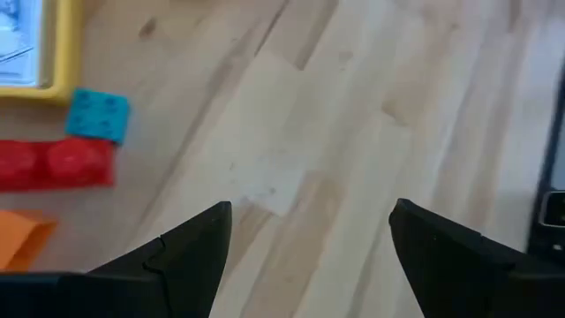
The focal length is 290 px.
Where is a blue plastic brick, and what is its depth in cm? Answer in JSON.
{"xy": [99, 113], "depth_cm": 19.2}
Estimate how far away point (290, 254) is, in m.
0.239
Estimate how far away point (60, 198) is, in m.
0.196
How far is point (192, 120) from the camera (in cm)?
23.1
